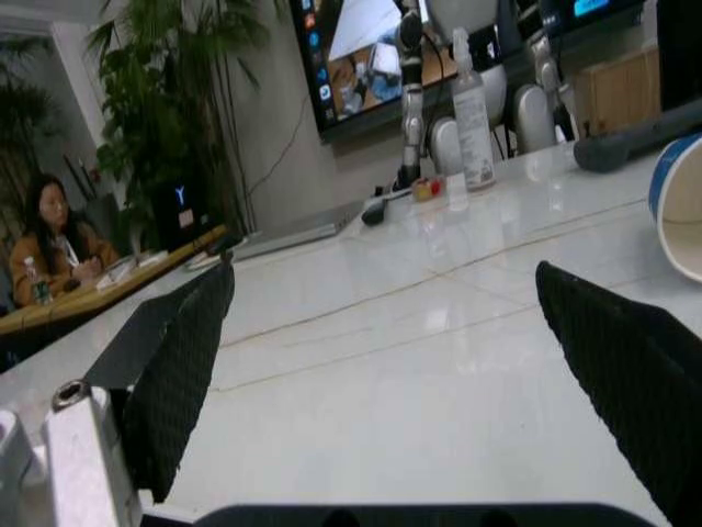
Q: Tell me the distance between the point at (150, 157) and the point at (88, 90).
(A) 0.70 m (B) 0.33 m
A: A
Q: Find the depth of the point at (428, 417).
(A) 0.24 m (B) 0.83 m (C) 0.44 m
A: A
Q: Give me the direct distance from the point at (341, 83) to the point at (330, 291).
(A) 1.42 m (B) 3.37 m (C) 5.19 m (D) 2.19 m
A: D
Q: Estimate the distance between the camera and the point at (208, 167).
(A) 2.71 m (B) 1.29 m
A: A
